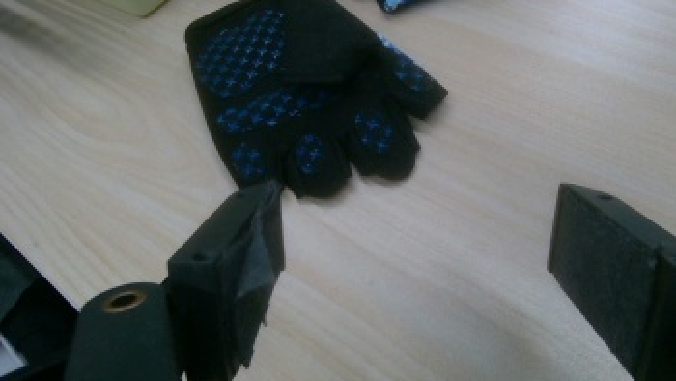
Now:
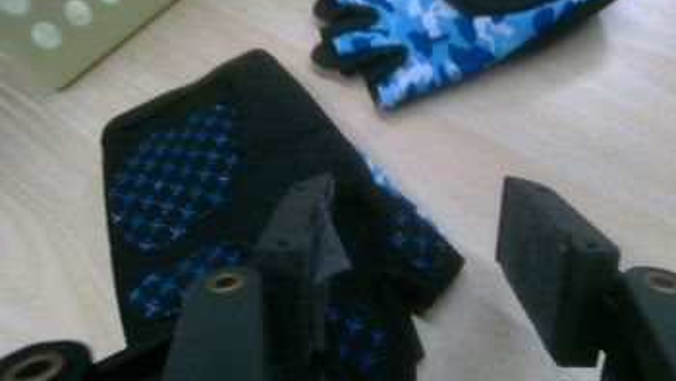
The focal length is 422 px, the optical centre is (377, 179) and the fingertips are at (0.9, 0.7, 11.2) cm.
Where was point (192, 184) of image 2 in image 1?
[253, 58]
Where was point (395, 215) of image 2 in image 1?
[398, 61]
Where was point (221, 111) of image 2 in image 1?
[271, 13]
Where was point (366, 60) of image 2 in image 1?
out of view
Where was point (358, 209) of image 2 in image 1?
[372, 62]
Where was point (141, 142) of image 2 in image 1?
[215, 35]
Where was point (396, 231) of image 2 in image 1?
[399, 70]
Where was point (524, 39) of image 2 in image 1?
out of view
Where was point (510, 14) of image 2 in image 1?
out of view
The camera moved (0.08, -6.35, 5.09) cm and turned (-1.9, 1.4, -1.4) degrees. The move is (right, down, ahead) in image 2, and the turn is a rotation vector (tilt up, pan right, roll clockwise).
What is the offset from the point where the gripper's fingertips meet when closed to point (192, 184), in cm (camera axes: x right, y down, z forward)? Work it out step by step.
In image 1: (253, 58)
Lens distortion: small
With the camera's turn undone = (253, 58) rotated by (1.9, -1.4, 1.4) degrees = (244, 39)
Parallax in y = 39 - 184 = -145 px
Pixels from centre = 39 - 179 = -140 px
Depth = (focal length * move down - pixels from centre * move ahead) / parallax = (422 * (-6.35) - (-140) * 5.09) / (-145) = (-2679.7 - (-712.6)) / (-145) = -1967.1 / (-145) = 13.6 cm
Right of the camera = (x - centre x) * depth / focal length = (192 - 377) * 13.6 / 422 = -6.0 cm
Down from the camera = (y - centre y) * depth / focal length = (184 - 179) * 13.6 / 422 = 0.2 cm
Offset = (right, down, depth) - fingertips = (-6.0, 0.2, 13.6) - (0.9, 0.7, 11.2) = (-6.9, -0.5, 2.4) cm
Between the fingers? no
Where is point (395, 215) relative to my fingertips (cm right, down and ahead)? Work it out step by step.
In image 1: (398, 61)
Lens distortion: small
With the camera's turn undone = (398, 61) rotated by (1.9, -1.4, 1.4) degrees = (391, 46)
Parallax in y = 46 - 215 = -169 px
Pixels from centre = 46 - 179 = -133 px
Depth = (focal length * move down - pixels from centre * move ahead) / parallax = (422 * (-6.35) - (-133) * 5.09) / (-169) = (-2679.7 - (-676.97)) / (-169) = -2002.73 / (-169) = 11.9 cm
Right of the camera = (x - centre x) * depth / focal length = (395 - 377) * 11.9 / 422 = 0.5 cm
Down from the camera = (y - centre y) * depth / focal length = (215 - 179) * 11.9 / 422 = 1.0 cm
Offset = (right, down, depth) - fingertips = (0.5, 1.0, 11.9) - (0.9, 0.7, 11.2) = (-0.4, 0.3, 0.7) cm
Between the fingers? yes
